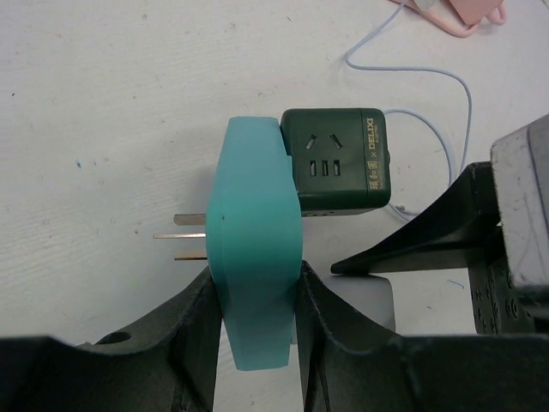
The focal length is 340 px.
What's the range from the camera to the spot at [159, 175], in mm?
Somewhere near 260 mm.

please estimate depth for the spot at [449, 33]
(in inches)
It's 16 in away.

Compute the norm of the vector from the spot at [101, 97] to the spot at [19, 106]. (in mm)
Roughly 53 mm in a straight line.

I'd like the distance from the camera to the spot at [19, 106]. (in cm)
Somewhere near 23 cm.

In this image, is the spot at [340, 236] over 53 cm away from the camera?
no

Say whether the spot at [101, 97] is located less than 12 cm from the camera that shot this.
no

